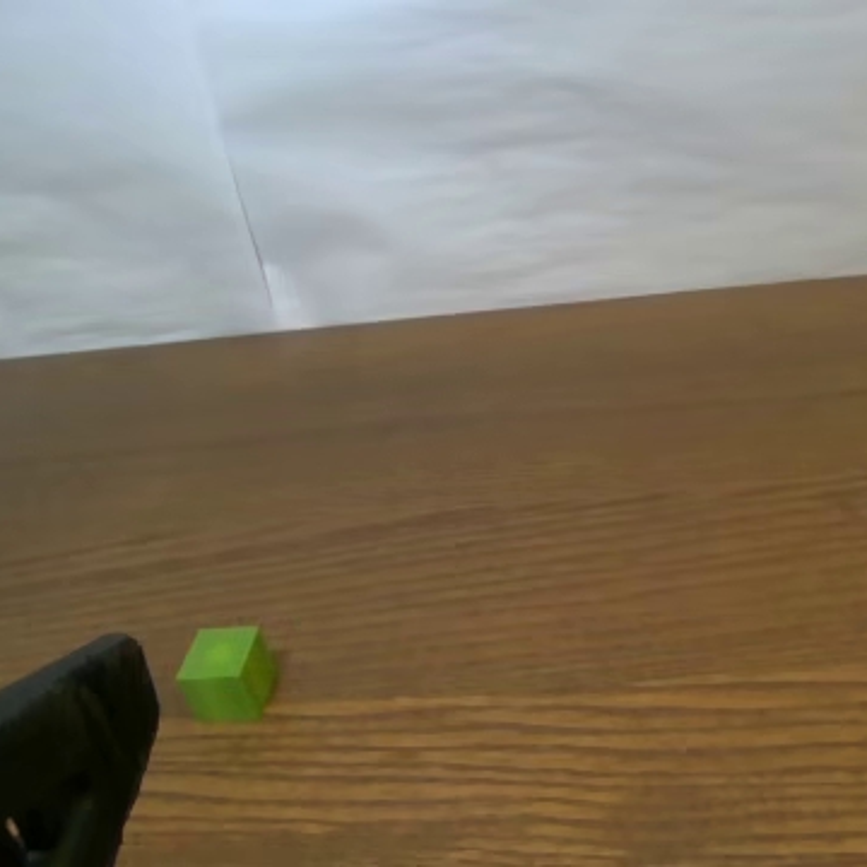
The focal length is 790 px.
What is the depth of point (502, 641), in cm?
34.2
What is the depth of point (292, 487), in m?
0.46
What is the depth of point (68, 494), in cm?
48.1
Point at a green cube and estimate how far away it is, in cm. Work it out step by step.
Position in the image: (225, 677)
Edges: (177, 674), (275, 674)
Apparent size = 275 - 177 = 98 px
Actual size ≈ 3.8 cm
Depth = focal length * actual size / apparent size = 790 * 3.8 / 98 = 30.6 cm
